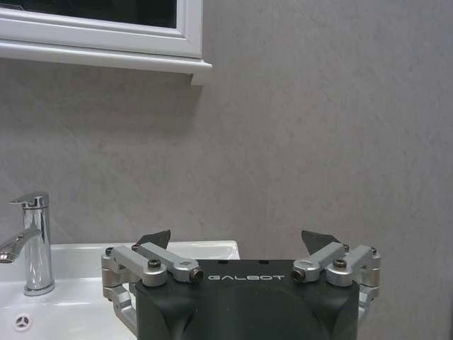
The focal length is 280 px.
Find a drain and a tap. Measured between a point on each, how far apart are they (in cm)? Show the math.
Drain: pixel (23, 322), depth ~ 47.5 cm
Tap: pixel (32, 240), depth ~ 50.5 cm
Offset in the image plane ~ 13.5 cm
Depth offset = 50.5 - 47.5 = 3.0 cm
Total distance = sqrt(offset in the image plane**2 + depth offset**2) = sqrt(13.5**2 + 3.0**2) = 13.8 cm
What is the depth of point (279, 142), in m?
0.69
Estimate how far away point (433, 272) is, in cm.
80.3
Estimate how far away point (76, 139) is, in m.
0.59
